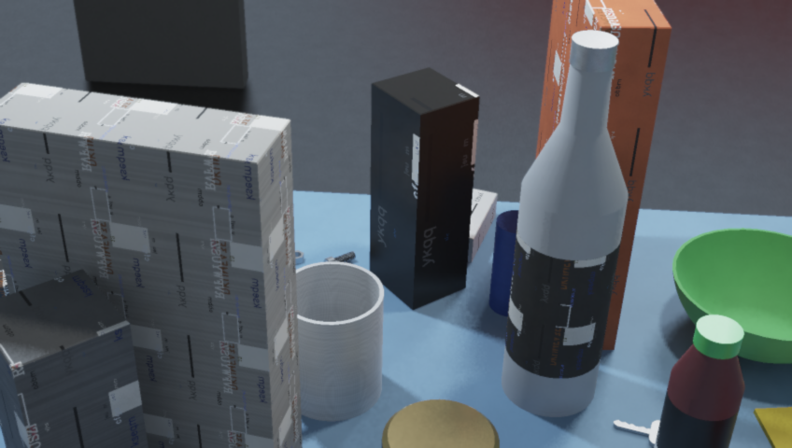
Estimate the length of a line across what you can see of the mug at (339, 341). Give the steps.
Physical size ≈ 12.3 cm
Edges: (339, 262), (339, 420)
Size in the image = 420 - 262 = 158 px
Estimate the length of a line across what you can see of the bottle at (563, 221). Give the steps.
Physical size ≈ 7.4 cm
Edges: (518, 214), (621, 232)
Size in the image = sqrt((621 - 518)^2 + (232 - 214)^2) = 105 px
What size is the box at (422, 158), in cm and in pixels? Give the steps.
Physical size ≈ 21.2 cm
Edges: (416, 308), (426, 69)
Size in the image = sqrt((426 - 416)^2 + (308 - 69)^2) = 239 px
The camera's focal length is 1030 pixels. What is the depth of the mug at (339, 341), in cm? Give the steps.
Depth = focal length * physical size / size in the image = 1030 * 12.3 / 158 = 80.2 cm
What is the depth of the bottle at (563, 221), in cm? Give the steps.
Depth = focal length * physical size / size in the image = 1030 * 7.4 / 105 = 72.6 cm
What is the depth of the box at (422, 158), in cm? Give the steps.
Depth = focal length * physical size / size in the image = 1030 * 21.2 / 239 = 91.4 cm
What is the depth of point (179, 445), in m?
0.72
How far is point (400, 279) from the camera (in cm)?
91.9
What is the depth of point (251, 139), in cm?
59.8
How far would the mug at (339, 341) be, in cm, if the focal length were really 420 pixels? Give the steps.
Depth = focal length * physical size / size in the image = 420 * 12.3 / 158 = 32.7 cm
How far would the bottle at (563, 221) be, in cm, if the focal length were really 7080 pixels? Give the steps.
Depth = focal length * physical size / size in the image = 7080 * 7.4 / 105 = 499.0 cm
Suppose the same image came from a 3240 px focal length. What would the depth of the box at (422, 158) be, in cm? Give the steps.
Depth = focal length * physical size / size in the image = 3240 * 21.2 / 239 = 287.4 cm
